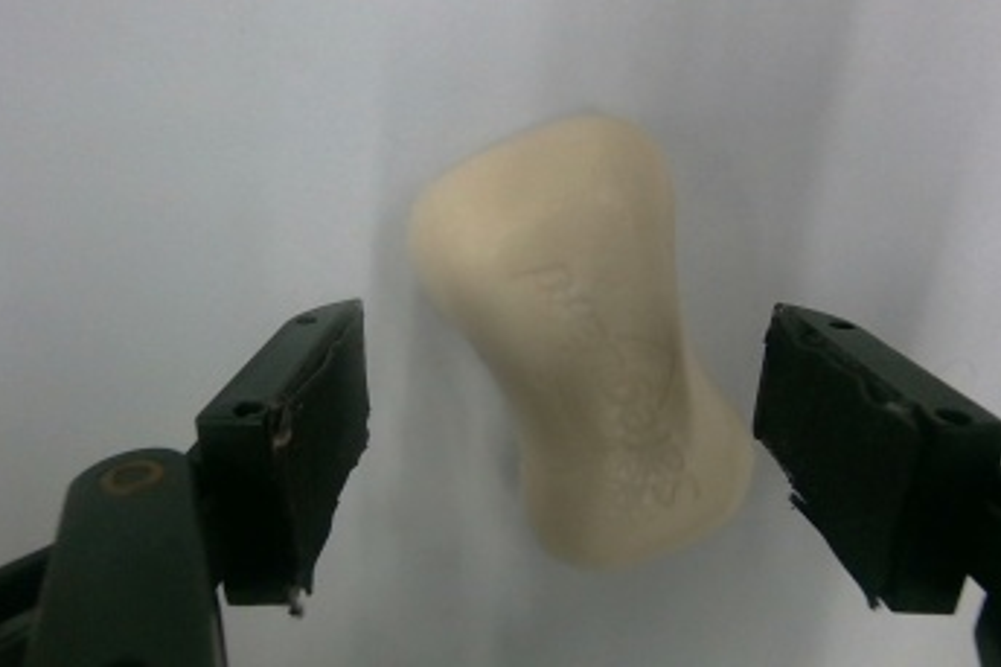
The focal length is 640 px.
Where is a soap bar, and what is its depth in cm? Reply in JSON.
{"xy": [583, 336], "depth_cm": 11.5}
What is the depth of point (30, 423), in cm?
14.0
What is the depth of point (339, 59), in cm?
12.6
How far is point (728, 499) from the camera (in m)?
0.130
